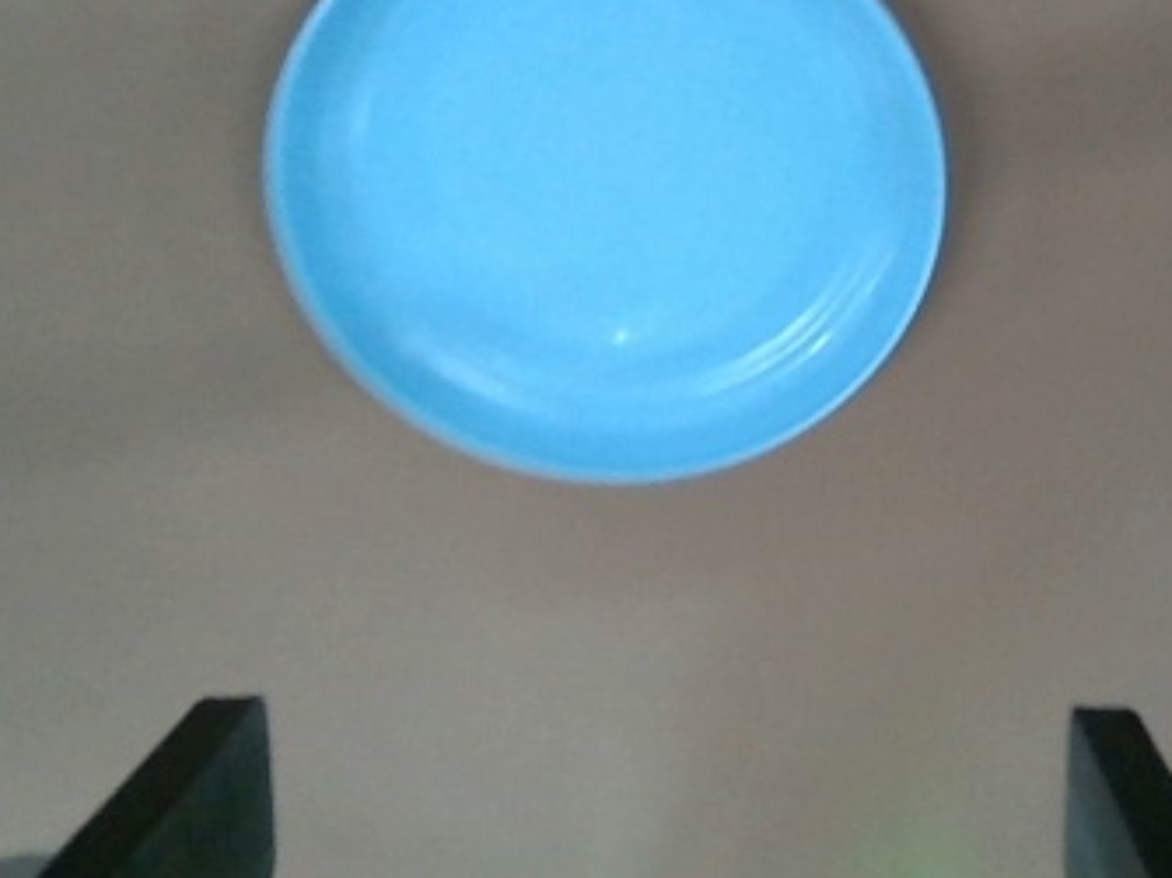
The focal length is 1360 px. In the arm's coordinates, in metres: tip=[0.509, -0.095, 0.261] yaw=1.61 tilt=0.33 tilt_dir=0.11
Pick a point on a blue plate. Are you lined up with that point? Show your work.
Blue plate: pixel (603, 134)
Going straight down, the gripper lands at: (701, 65)
Offset right in the picture ≈ -0.031 m
Offset up in the picture ≈ -0.022 m
Picture right, in the arm's axes = (cos(yaw), sin(yaw)) = (cos(1.61), sin(1.61)) = (-0.039, 0.999)
Picture up, in the arm's axes = (-sin(yaw), cos(yaw)) = (-0.999, -0.039)
Move = offset right * picture right + offset up * picture up = -0.031 * (-0.039, 0.999) + (-0.022) * (-0.999, -0.039) = (0.023, -0.030) m
New position = tip + move = (0.509, -0.095) + (0.023, -0.030) = (0.532, -0.125) m
Distance to move = sqrt(0.023^2 + (-0.030)^2) = 0.038 m
Lined up (within 0.02 m)? 0.038 >= 0.02, so no
